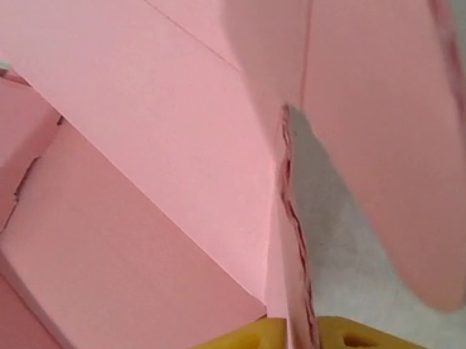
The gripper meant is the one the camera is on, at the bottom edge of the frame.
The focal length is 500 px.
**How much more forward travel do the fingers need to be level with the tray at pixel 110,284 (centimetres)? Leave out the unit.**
11.0

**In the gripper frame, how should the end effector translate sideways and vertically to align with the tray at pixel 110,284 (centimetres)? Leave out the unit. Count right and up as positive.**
(-8.6, -7.9)

